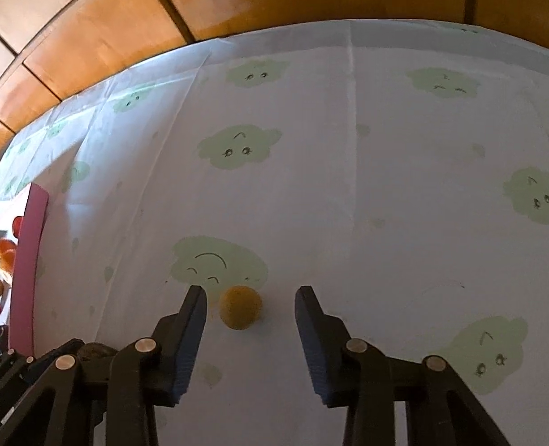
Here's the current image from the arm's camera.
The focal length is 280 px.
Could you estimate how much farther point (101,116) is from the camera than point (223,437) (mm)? Around 174 millimeters, I think.
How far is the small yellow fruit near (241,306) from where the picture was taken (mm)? Looks like 138 millimeters.
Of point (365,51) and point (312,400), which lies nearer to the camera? Should be point (312,400).
